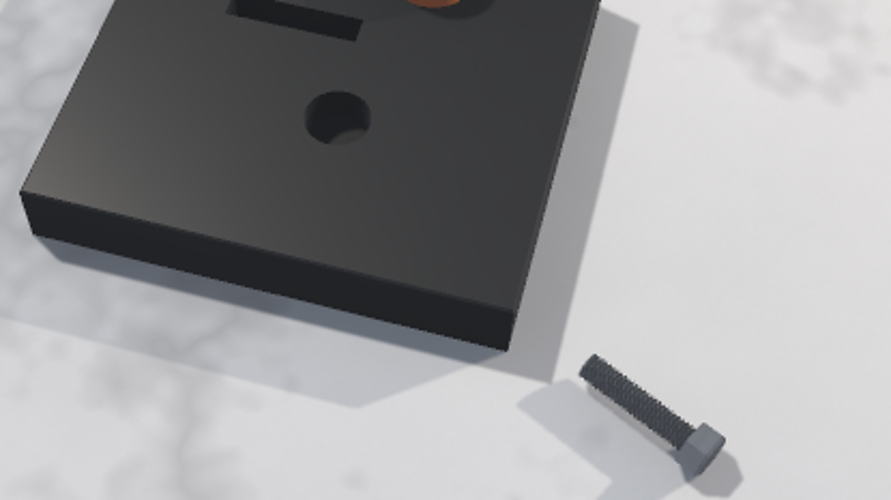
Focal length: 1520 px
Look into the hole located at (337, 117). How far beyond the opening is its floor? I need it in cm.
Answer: 0.9
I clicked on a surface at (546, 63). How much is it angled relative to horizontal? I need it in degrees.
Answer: 0
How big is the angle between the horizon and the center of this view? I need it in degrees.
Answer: 57
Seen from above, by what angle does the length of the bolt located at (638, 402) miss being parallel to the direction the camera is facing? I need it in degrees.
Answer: 54
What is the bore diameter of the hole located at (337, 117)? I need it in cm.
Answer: 1.5
